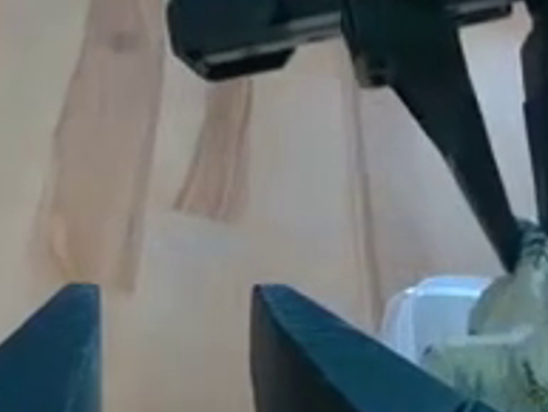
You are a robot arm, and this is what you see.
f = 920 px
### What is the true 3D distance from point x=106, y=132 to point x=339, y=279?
11.6 centimetres

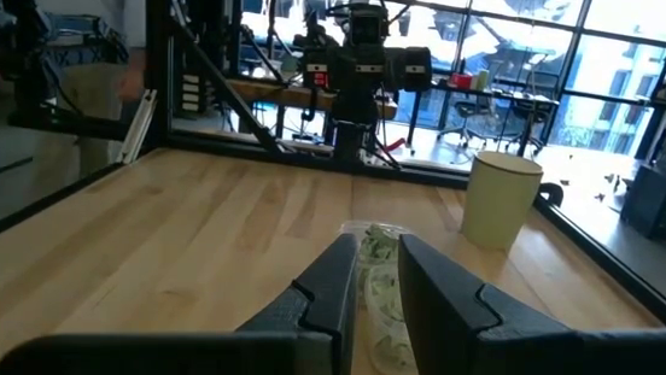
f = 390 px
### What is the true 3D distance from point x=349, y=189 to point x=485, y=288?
60.7 centimetres

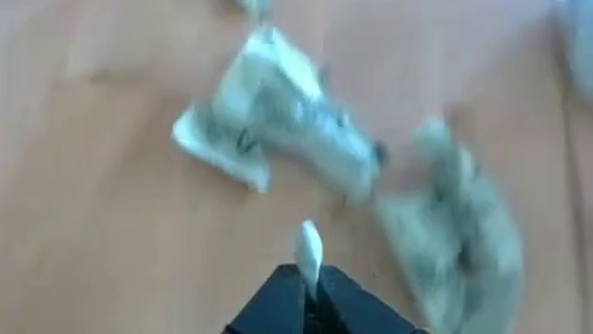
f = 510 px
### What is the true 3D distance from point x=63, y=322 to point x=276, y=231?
6.6 centimetres

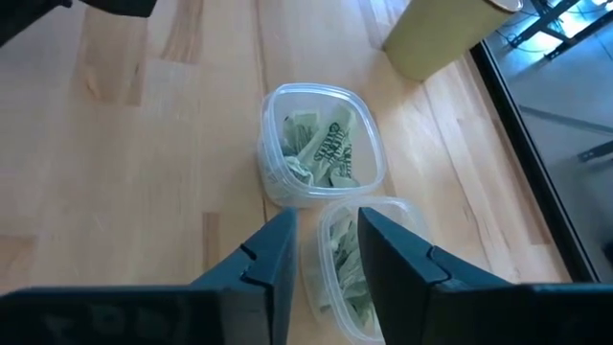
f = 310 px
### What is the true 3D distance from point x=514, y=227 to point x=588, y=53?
421.8 centimetres

